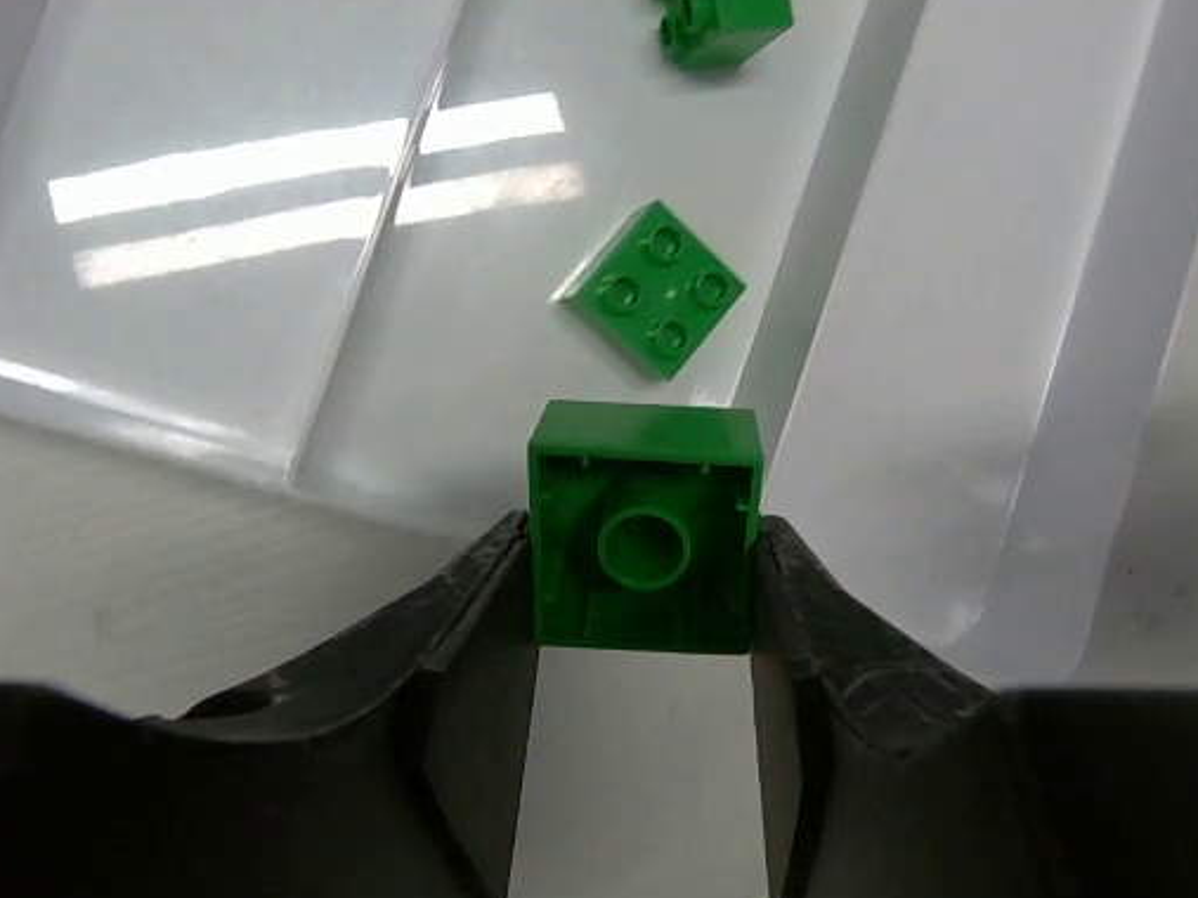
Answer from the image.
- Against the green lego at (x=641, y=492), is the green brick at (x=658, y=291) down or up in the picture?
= up
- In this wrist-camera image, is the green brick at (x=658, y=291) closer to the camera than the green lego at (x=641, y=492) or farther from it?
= farther
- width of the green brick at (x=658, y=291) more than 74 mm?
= no
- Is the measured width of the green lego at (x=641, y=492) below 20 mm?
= no
